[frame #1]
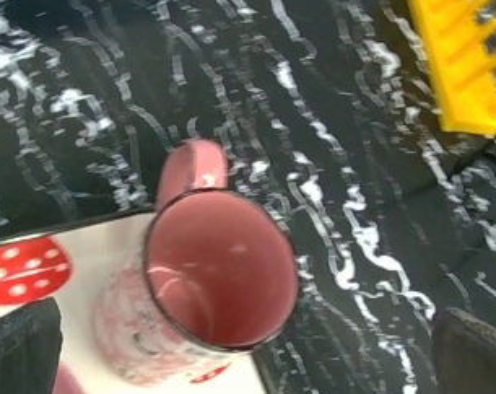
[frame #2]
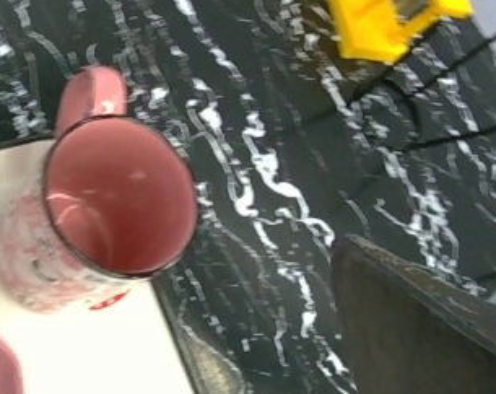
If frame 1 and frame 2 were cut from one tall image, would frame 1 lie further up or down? up
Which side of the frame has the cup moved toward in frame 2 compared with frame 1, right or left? left
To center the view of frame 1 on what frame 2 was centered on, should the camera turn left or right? right
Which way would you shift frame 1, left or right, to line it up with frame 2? left
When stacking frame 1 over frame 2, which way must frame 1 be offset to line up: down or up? up
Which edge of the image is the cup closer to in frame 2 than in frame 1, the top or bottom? top
